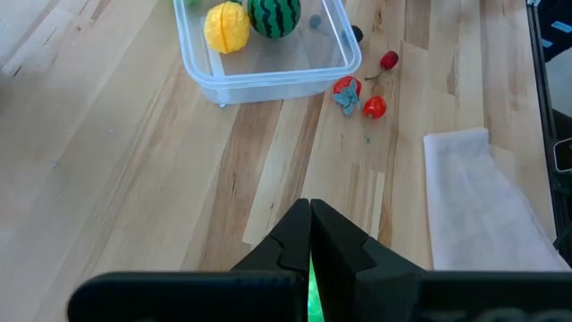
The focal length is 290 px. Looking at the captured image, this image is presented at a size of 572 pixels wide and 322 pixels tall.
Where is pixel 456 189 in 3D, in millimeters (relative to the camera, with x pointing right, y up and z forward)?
(192, -30, 329)

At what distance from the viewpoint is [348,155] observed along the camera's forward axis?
31.8cm

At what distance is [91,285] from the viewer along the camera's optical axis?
34mm

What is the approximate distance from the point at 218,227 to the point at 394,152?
0.692ft

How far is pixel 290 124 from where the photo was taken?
31.5cm

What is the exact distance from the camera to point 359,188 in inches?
12.09

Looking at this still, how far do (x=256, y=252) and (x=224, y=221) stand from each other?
20.8 centimetres

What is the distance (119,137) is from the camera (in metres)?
0.270

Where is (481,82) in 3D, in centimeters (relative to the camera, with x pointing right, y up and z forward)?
(27.5, 11.5, 40.9)

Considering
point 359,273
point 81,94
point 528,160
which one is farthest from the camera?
point 528,160

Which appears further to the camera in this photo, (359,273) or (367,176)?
(367,176)

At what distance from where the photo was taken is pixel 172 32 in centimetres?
32.2

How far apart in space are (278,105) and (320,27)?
13.3 cm

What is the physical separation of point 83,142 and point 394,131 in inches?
12.77

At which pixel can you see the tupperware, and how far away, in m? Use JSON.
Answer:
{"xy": [269, 75], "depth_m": 0.259}

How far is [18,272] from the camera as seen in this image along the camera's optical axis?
0.218 metres

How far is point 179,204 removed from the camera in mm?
261

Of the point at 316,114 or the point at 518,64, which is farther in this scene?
the point at 518,64
